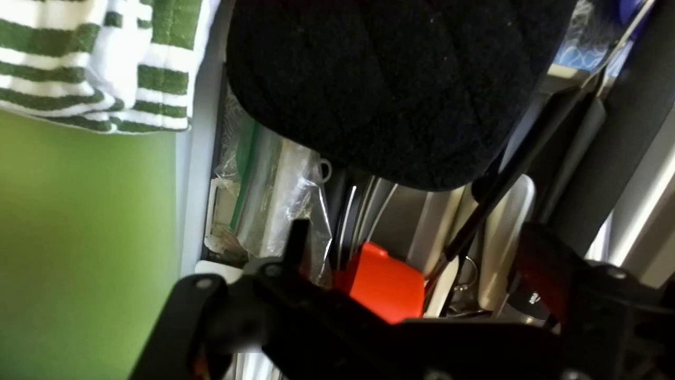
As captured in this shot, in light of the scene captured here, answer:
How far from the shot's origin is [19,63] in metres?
0.173

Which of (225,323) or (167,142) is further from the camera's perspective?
(167,142)

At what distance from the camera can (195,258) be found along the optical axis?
320 mm

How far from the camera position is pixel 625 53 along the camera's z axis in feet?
0.685

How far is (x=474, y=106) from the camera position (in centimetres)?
19.0

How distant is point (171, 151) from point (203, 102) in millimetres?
42

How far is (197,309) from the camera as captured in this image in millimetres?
96

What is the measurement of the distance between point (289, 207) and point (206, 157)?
8.6 cm

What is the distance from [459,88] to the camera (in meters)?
0.189

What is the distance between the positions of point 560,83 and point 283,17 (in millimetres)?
154

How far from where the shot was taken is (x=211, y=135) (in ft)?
0.953

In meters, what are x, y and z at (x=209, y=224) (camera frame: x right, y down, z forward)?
(-0.107, 0.028, 0.317)

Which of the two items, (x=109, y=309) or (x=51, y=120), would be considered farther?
(x=109, y=309)

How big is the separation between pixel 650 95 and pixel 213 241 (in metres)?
0.304

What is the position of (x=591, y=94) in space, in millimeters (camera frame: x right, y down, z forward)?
(132, -50, 203)

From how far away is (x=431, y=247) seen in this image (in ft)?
0.871

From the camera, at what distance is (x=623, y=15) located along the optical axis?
210 millimetres

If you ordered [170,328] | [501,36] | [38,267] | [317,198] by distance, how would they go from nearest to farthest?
[170,328] < [501,36] < [317,198] < [38,267]

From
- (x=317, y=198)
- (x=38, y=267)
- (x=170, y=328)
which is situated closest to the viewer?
(x=170, y=328)

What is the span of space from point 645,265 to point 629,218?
2.47 inches

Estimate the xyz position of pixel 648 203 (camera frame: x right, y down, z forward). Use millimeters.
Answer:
(182, 8, 229)

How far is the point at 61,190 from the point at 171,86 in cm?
16.2
